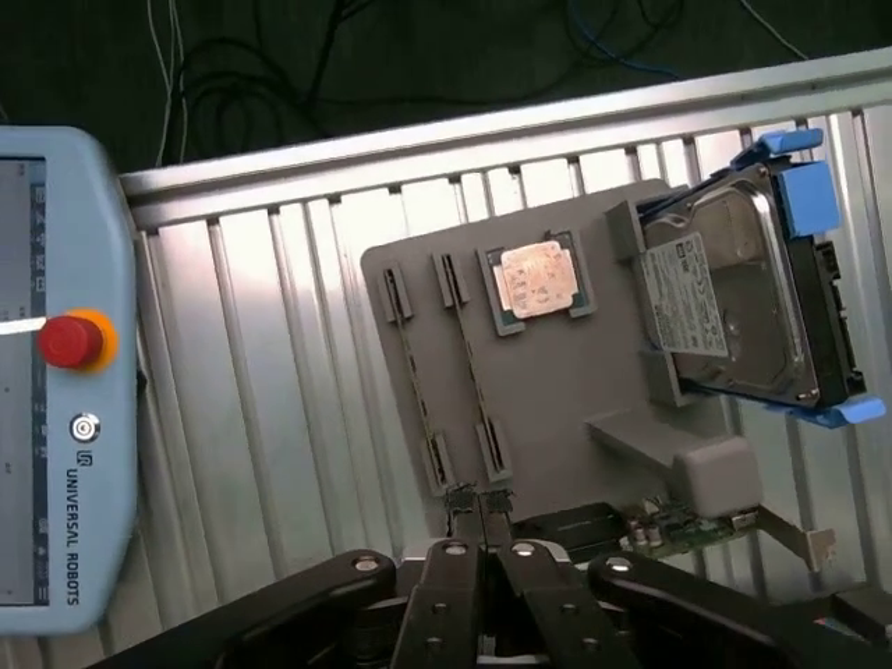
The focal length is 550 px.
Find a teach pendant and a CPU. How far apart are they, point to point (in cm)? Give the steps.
Teach pendant: at (57, 378), depth ≈ 31.0 cm
CPU: at (535, 279), depth ≈ 33.9 cm
Offset in the image plane ≈ 28.3 cm
Depth offset = 33.9 - 31.0 = 2.9 cm
Total distance = √(offset in the image plane² + depth offset²) = √(28.3² + 2.9²) = 28.4 cm
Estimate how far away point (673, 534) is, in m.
0.291
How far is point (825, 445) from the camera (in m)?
0.372
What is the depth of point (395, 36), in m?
1.150
